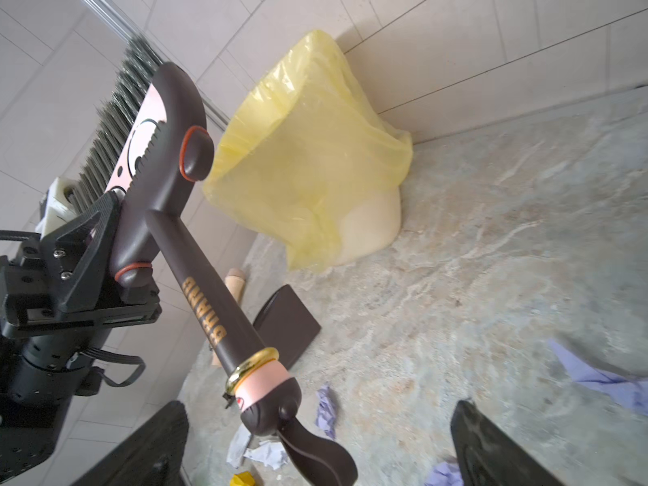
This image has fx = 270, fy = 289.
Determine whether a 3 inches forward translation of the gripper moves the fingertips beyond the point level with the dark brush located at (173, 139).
No
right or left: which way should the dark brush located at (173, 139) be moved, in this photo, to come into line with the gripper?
Right
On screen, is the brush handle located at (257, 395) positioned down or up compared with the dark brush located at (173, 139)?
Down
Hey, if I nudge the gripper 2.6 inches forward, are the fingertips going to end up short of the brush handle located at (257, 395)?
No
